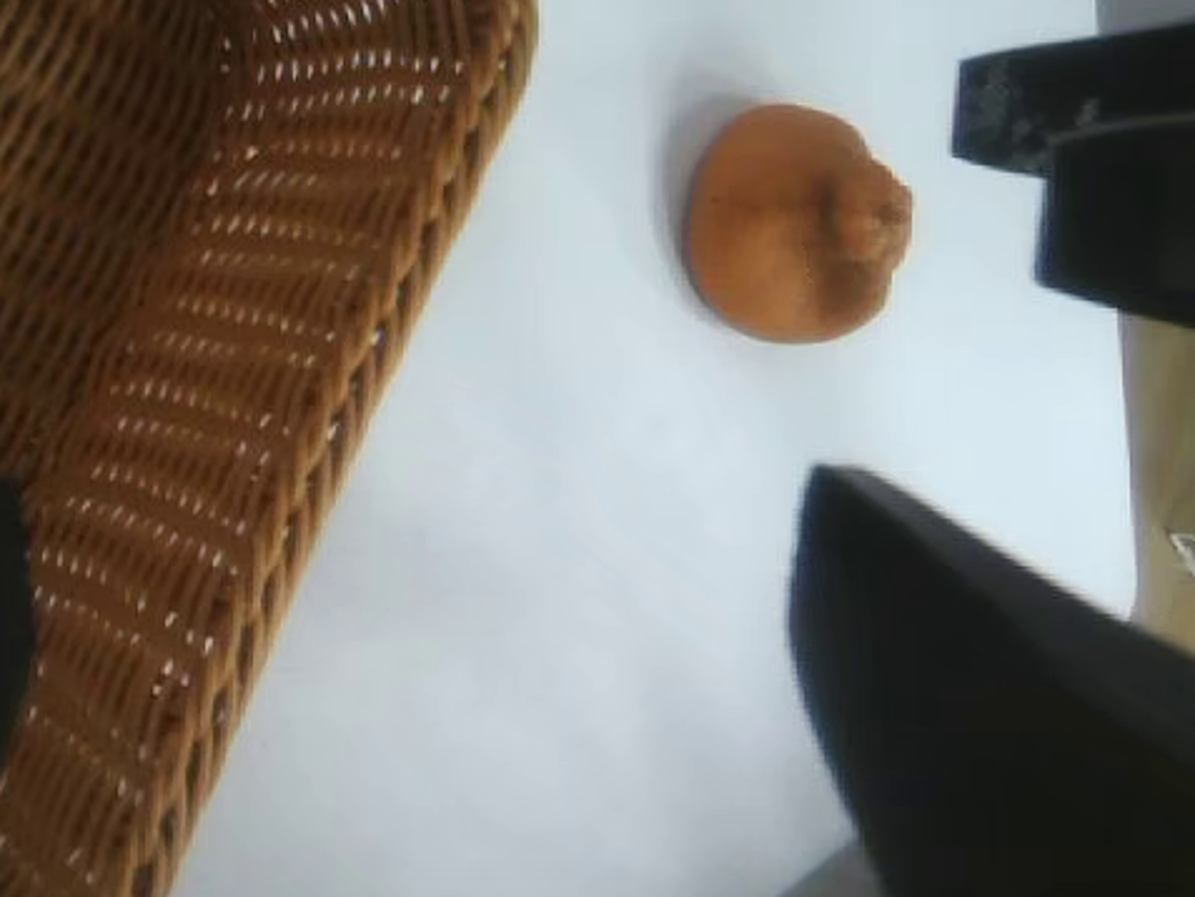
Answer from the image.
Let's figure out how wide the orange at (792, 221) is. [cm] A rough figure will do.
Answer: 8 cm.
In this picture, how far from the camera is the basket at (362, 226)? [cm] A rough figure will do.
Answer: 30 cm.
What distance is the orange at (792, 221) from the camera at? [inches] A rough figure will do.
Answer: 17 in.
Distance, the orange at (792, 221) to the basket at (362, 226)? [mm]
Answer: 199 mm.
